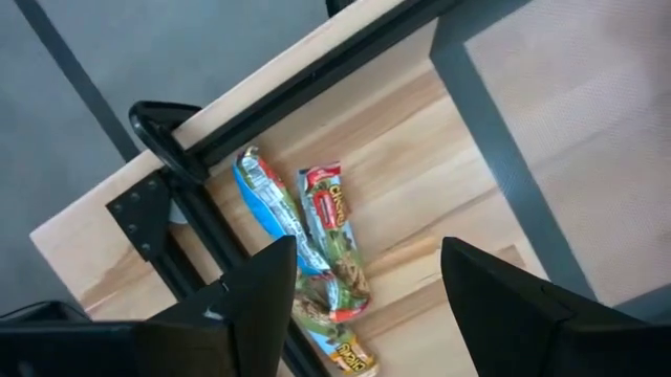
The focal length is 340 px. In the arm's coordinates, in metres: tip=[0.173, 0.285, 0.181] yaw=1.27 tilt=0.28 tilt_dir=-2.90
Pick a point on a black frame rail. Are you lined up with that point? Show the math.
Black frame rail: at (138, 208)
Spot straight below the gripper: (381, 191)
Gap right in the image ~ -0.201 m
Gap up in the image ~ -0.015 m
Image right, in the arm's axes = (cos(yaw), sin(yaw)) = (cos(1.27), sin(1.27)) = (0.296, 0.955)
Image up, in the arm's axes = (-sin(yaw), cos(yaw)) = (-0.955, 0.296)
Move = gap right * image right + gap up * image up = -0.201 * (0.296, 0.955) + (-0.015) * (-0.955, 0.296) = (-0.045, -0.196) m
Target = tip + move = (0.173, 0.285) + (-0.045, -0.196) = (0.128, 0.089) m
Length of the move = sqrt((-0.045)**2 + (-0.196)**2) = 0.201 m
Lined up (within 0.02 m)? 0.201 >= 0.02, so no
